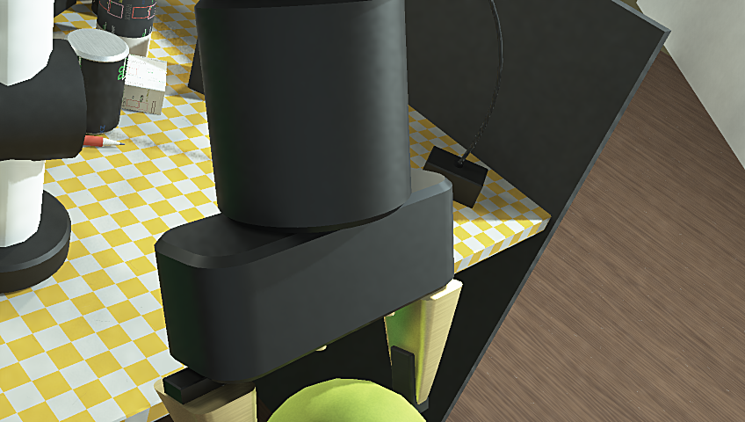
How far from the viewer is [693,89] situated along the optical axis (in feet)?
14.70

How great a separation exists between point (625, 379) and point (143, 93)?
1.76 metres

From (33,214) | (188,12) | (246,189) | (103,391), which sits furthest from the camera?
(188,12)

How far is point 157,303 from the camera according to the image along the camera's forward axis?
30.92 inches

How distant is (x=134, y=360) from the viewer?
2.370 ft

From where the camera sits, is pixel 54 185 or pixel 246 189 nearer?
pixel 246 189

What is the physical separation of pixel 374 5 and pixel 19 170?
55.5cm

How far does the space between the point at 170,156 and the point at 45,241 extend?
0.842 ft

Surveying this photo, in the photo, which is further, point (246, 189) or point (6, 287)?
point (6, 287)

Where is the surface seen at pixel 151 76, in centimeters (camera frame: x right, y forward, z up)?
(-29.4, 104.5, 18.0)

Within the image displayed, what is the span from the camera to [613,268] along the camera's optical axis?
2.74 meters

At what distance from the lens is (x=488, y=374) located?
6.968 feet

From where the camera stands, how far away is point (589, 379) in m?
2.24

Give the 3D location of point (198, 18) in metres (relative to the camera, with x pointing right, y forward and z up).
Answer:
(-0.054, 0.243, 0.060)

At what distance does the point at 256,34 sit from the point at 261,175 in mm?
43

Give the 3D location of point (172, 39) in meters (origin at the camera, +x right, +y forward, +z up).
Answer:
(-0.311, 1.223, 0.268)

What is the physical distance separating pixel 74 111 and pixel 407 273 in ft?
1.58

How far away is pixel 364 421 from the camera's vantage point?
28.5 cm

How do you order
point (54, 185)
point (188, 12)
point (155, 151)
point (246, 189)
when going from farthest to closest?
point (188, 12)
point (155, 151)
point (54, 185)
point (246, 189)

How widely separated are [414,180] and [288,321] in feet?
0.26

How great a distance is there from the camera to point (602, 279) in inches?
104.88

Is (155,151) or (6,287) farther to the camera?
(155,151)

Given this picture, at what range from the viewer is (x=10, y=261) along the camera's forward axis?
2.371 feet
